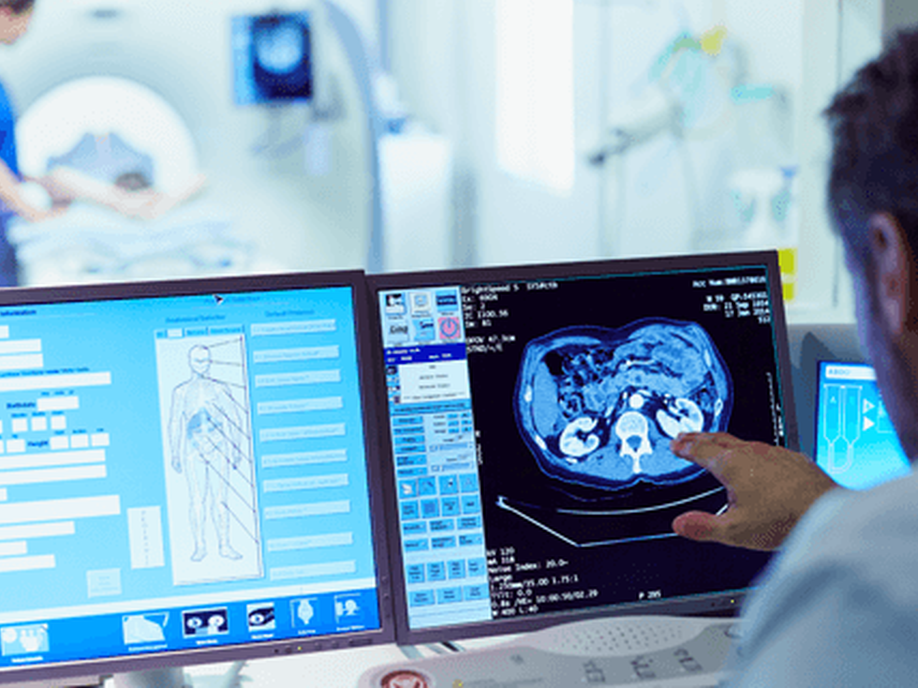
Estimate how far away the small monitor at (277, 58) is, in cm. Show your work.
Edge pixels: (272, 12), (272, 105)
Actual size ≈ 28.0 cm
Apparent size = 105 - 12 = 93 px
Focal length ≈ 990 px
Distance = focal length · actual size / apparent size = 990 · 28.0 / 93 = 298.1 cm
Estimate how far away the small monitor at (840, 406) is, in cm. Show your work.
Edge pixels: (804, 324), (867, 488)
Actual size ≈ 23.7 cm
Apparent size = √((867 - 804)² + (488 - 324)²) = 176 px
Distance = focal length · actual size / apparent size = 990 · 23.7 / 176 = 133.3 cm
